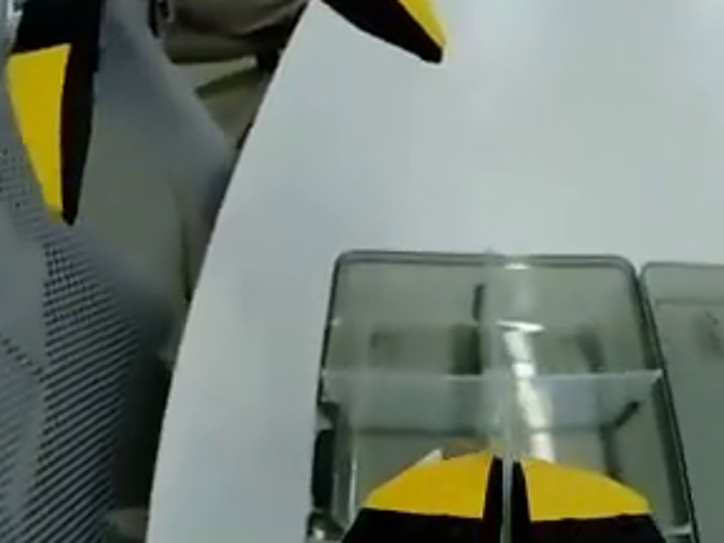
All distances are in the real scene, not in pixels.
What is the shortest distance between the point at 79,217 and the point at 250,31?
917mm

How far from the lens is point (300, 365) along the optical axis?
228 mm

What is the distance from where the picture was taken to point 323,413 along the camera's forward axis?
169 millimetres

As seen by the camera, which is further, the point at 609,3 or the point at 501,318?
the point at 609,3

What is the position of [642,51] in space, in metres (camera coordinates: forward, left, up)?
(0.352, -0.216, 0.176)

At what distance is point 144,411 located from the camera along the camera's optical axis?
0.24 meters

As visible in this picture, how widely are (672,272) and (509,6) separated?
0.31m

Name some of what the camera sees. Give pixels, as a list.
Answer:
- box (416, 360)

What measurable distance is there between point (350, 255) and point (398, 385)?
56 millimetres

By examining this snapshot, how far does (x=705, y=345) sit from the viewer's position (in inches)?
7.02

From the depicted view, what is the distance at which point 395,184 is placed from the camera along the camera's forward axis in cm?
28.4

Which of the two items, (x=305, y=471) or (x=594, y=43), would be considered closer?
(x=305, y=471)

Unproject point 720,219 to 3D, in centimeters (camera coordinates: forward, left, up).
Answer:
(24.7, -19.8, 2.6)

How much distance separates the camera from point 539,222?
0.26 meters

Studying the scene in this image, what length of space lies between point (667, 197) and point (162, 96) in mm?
290

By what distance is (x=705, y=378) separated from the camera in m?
0.17

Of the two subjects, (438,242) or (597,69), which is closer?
(438,242)

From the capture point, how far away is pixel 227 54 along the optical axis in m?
1.09
